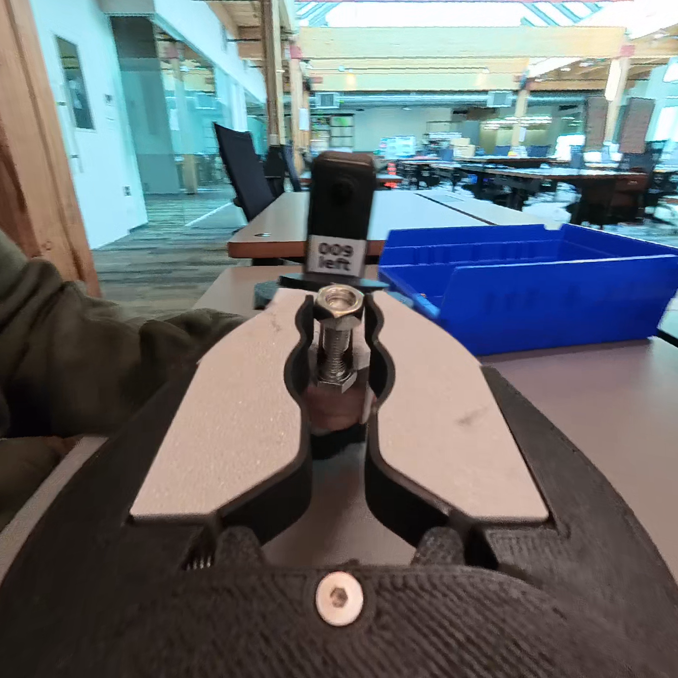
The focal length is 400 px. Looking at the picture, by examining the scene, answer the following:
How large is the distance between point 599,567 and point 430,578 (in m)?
0.026

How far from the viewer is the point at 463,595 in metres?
0.052

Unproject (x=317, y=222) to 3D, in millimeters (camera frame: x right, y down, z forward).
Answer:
(-14, -80, 266)

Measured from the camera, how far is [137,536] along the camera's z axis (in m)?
0.062

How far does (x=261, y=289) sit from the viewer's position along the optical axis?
224mm

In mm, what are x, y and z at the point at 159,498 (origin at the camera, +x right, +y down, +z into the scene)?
(-29, 26, 67)

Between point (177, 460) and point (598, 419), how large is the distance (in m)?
0.353

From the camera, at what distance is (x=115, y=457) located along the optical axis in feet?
0.240

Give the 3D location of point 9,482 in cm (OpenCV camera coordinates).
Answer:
(-21.9, 9.4, 27.0)

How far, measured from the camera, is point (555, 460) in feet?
0.240

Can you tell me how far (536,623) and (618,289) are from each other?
0.456 meters

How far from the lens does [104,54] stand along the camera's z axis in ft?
14.063

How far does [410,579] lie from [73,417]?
338 millimetres

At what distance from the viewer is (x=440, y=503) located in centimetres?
6.7

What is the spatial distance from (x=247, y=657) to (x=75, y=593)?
0.027 meters

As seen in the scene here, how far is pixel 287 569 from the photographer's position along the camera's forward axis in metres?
0.054

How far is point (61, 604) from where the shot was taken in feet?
0.179
